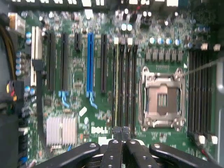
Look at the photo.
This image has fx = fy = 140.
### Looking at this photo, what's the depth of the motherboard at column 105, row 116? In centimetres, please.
It's 22.1 cm away.

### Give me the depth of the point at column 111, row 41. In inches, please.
The point at column 111, row 41 sits about 8.7 in away.

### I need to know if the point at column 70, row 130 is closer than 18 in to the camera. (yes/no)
Yes

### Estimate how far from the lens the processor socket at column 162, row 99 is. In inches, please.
Estimated at 8.7 in.

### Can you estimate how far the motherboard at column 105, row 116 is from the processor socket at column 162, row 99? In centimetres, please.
It comes to 9.6 cm.

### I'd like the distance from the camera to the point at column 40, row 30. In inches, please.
It's about 8.1 in away.

